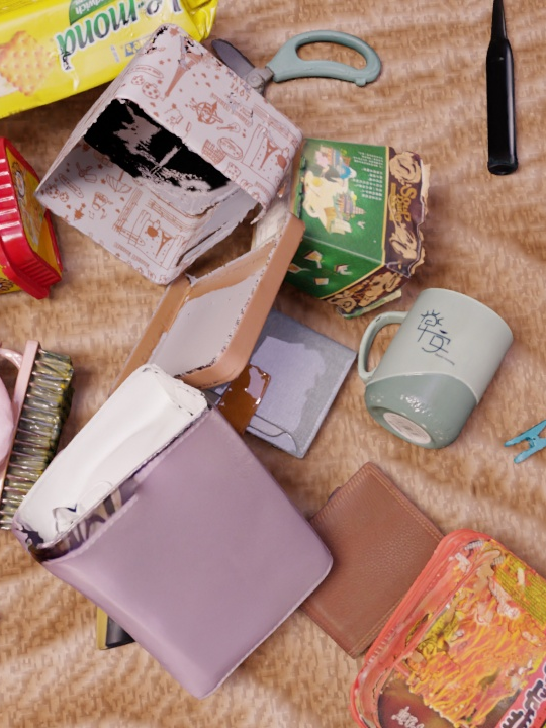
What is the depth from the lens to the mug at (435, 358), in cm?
74.0
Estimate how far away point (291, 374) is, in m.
0.72
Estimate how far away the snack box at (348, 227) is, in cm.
72.2
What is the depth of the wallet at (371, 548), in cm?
72.2
